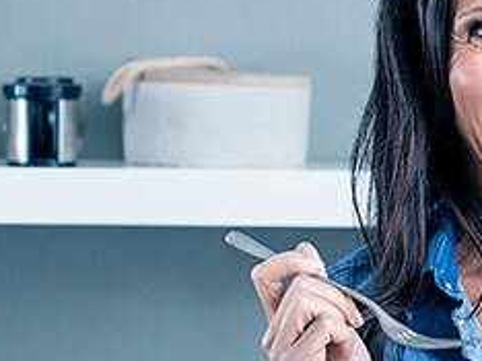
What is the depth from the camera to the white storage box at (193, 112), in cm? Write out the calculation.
Edges: (101, 101), (312, 101)
True size across the line of sight ~ 20.4 cm
Apparent size = 312 - 101 = 211 px
Focal length ~ 1710 px
Distance = focal length * true size / apparent size = 1710 * 20.4 / 211 = 165.3 cm
